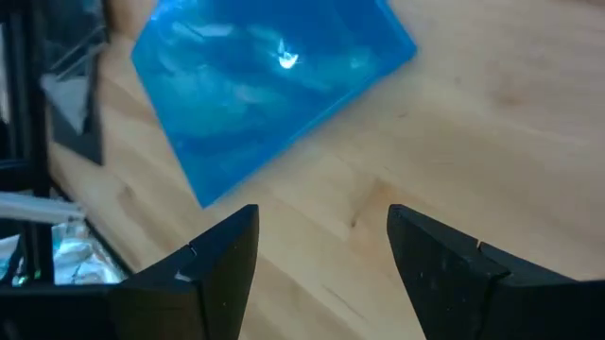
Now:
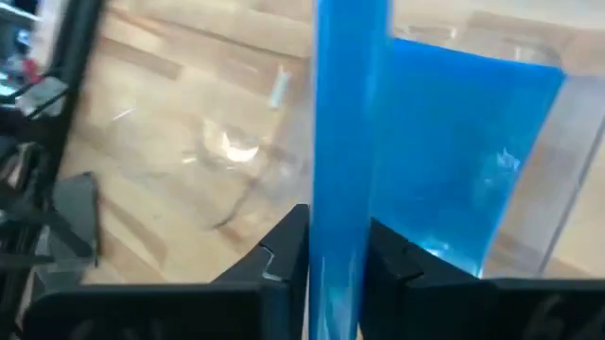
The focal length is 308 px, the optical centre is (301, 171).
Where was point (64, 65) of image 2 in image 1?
out of view
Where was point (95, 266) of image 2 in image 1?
[113, 58]
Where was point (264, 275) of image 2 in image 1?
on the gripper
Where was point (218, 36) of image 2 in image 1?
out of view
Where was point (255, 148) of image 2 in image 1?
out of view
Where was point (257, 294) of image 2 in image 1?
on the gripper
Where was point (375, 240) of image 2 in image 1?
on the gripper
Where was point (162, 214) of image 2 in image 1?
out of view
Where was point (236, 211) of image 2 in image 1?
out of view
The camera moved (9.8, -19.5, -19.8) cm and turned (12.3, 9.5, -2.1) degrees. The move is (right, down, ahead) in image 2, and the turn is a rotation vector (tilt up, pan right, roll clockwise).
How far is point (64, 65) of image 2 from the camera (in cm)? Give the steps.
Same point in image 1: out of view, so can't triangulate
Depth by eye ≈ 47.1 cm
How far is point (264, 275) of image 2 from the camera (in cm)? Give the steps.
Same point in image 1: it moves with the camera, so can't triangulate
Depth by eye ≈ 6.0 cm
